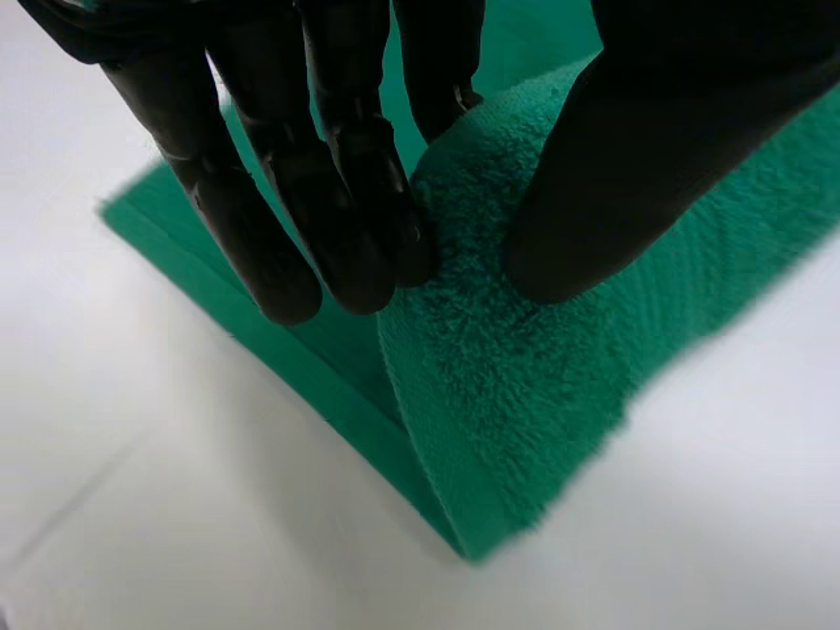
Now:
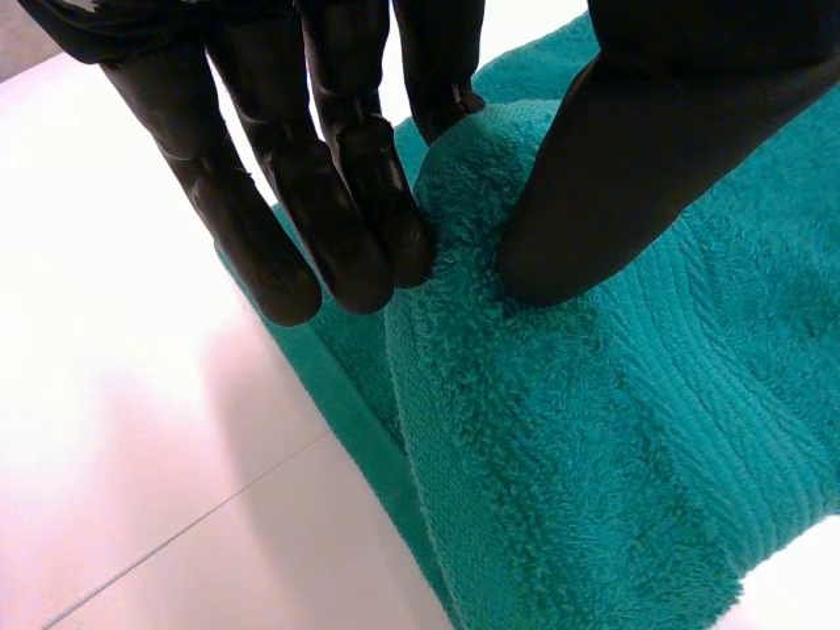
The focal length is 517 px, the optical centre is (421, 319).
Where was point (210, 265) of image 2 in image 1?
[97, 233]
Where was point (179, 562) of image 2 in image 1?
[123, 476]
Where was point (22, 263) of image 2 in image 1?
out of view
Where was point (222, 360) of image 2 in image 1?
[126, 310]
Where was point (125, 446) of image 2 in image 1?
[51, 401]
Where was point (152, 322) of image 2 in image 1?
[52, 293]
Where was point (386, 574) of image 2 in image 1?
[301, 437]
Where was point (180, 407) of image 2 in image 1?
[96, 357]
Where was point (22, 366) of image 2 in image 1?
out of view
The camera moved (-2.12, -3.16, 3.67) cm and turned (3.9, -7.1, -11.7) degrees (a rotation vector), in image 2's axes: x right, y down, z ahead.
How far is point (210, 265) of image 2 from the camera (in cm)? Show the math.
Same point in image 1: (97, 233)
Lens distortion: small
With the camera's turn undone = (97, 233) rotated by (-3.9, 7.1, 11.7) degrees = (201, 220)
Shift in y = 220 - 265 = -45 px
Pixels from centre = 220 - 319 = -99 px
Depth = (focal length · move down - pixels from centre · move ahead) / shift = (517 · (-3.16) - (-99) · 3.67) / (-45) = (-1633.72 - (-363.33)) / (-45) = -1270.39 / (-45) = 28.2 cm
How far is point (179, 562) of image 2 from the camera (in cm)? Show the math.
Same point in image 1: (123, 476)
Lens distortion: small
With the camera's turn undone = (123, 476) rotated by (-3.9, 7.1, 11.7) degrees = (171, 449)
Shift in y = 449 - 562 = -113 px
Pixels from centre = 449 - 319 = 130 px
Depth = (focal length · move down - pixels from centre · move ahead) / shift = (517 · (-3.16) - 130 · 3.67) / (-113) = (-1633.72 - 477.1) / (-113) = -2110.82 / (-113) = 18.7 cm
